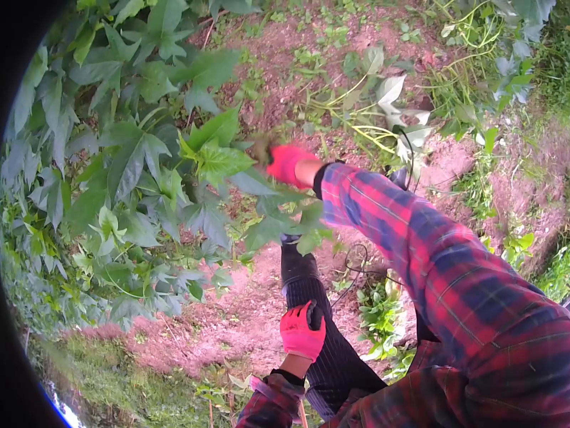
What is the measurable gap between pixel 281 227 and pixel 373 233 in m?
0.241

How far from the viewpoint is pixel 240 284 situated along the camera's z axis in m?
1.011

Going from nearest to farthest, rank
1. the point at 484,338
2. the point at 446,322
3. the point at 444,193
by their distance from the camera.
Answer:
1. the point at 484,338
2. the point at 446,322
3. the point at 444,193

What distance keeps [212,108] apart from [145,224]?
0.766 feet

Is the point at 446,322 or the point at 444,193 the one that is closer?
the point at 446,322

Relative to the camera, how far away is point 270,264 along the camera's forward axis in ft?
3.131

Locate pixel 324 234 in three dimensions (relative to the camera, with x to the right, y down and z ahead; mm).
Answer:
(96, 50, 528)

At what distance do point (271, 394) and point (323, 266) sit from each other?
675 mm

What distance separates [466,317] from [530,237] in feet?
3.572

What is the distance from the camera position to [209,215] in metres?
0.399

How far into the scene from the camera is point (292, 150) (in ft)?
1.327

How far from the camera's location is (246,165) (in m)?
0.276

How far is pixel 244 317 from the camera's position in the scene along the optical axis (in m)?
1.058

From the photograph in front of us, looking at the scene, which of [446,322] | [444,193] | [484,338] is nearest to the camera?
[484,338]

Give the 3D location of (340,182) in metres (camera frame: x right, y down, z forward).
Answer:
(0.080, -0.046, 0.310)

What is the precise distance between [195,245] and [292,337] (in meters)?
0.436

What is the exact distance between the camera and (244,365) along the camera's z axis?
112.4 cm

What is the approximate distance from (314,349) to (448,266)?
1.131ft

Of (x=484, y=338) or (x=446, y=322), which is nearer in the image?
(x=484, y=338)

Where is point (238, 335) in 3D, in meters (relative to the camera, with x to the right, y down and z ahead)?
(-0.295, 0.684, 1.105)

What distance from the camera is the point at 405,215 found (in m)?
0.215

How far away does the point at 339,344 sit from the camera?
0.427 m

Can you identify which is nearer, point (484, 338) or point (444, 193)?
point (484, 338)
